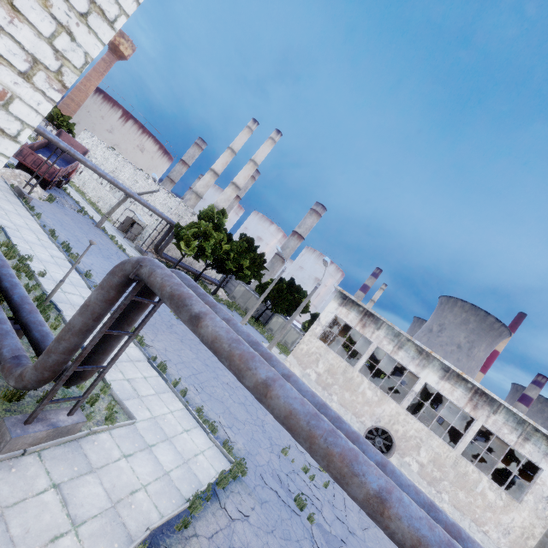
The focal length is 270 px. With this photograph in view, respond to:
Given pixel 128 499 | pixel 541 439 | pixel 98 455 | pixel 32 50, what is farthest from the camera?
pixel 541 439

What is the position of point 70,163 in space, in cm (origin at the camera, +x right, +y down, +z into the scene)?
(-2265, -1225, 3052)

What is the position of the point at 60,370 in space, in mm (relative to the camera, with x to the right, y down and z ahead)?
(-5101, 2300, 6543)

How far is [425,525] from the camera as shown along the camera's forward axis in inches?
144

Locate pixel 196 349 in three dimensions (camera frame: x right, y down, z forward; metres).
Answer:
(-5.25, 5.14, 18.58)

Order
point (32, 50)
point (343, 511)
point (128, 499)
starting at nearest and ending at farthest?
1. point (32, 50)
2. point (128, 499)
3. point (343, 511)

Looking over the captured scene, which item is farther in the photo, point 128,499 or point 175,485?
point 175,485

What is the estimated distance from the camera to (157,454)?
888cm

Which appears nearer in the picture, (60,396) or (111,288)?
(111,288)

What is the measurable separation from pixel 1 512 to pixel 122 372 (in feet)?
20.2

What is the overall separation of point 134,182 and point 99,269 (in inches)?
903

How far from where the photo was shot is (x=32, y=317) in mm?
8469

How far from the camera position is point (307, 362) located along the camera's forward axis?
23.2 m

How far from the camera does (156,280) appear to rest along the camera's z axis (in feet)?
19.6

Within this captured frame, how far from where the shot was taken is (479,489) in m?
17.9

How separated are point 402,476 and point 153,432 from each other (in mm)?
8265

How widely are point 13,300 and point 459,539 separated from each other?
12527 mm

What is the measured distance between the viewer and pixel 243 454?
12.0 metres

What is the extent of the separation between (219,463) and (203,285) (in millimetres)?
32900

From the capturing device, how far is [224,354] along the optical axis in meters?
5.04

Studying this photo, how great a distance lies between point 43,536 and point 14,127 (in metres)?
7.31

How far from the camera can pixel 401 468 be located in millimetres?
19391
